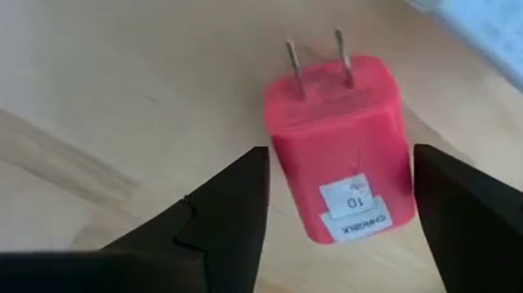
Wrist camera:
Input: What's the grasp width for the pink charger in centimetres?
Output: 3.3 cm, roughly.
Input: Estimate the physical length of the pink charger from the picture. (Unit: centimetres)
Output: 4.9 cm.
